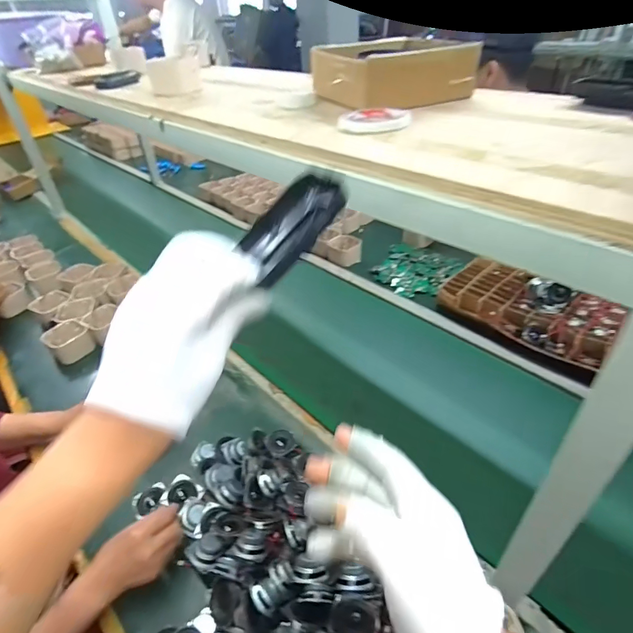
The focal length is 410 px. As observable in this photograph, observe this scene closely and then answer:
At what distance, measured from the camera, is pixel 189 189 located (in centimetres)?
202.2

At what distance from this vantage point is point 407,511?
262 millimetres

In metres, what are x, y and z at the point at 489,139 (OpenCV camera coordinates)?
(0.190, -0.194, 0.447)

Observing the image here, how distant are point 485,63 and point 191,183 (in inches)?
57.23

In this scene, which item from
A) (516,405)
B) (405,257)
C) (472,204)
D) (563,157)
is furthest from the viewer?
(405,257)

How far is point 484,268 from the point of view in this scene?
1066 mm

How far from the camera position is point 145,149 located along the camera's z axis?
70.37 inches

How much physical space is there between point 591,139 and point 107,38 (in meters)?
1.732

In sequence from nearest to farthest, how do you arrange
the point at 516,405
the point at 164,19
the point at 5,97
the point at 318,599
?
the point at 318,599 < the point at 516,405 < the point at 5,97 < the point at 164,19

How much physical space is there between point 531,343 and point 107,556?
86.9 cm

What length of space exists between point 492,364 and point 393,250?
0.491m

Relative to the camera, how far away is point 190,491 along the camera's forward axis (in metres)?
0.679

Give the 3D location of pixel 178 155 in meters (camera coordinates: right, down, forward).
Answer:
(-0.715, -0.832, 2.108)

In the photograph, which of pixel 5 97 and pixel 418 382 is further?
pixel 5 97

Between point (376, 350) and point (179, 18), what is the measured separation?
7.167 feet

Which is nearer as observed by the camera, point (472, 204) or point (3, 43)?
point (472, 204)

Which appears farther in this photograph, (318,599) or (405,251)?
(405,251)

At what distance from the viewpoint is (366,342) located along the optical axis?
42.82 inches

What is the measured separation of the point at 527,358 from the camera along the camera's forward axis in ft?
2.883

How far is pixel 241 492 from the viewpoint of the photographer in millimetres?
631

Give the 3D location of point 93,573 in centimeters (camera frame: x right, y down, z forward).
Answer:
(-29.8, 34.4, 54.5)

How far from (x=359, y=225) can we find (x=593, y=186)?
112.0cm

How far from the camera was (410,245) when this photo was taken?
1.292 meters
